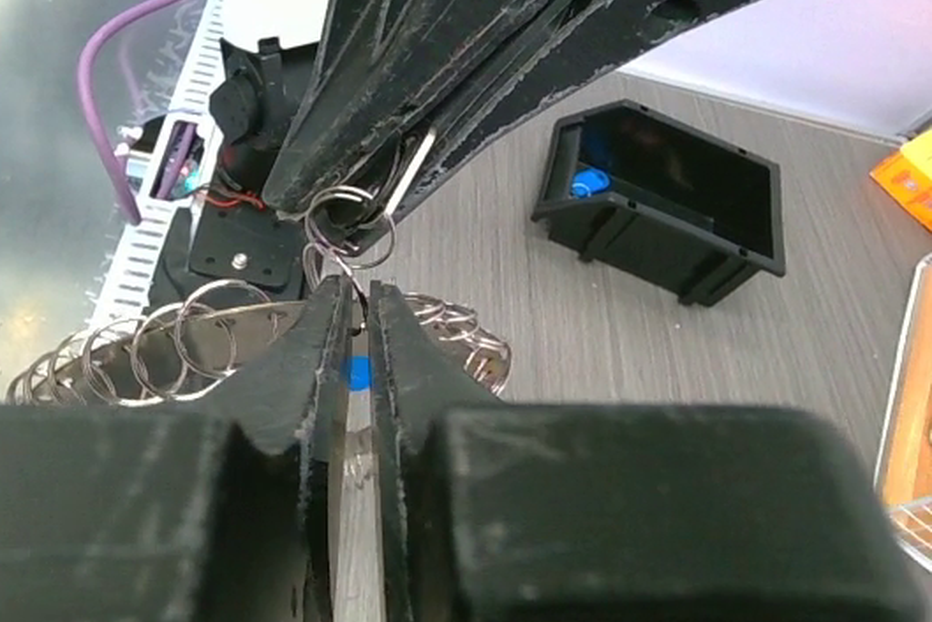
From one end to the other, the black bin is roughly 0.188 m.
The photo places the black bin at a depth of 0.616 m.
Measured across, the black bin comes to 0.130 m.
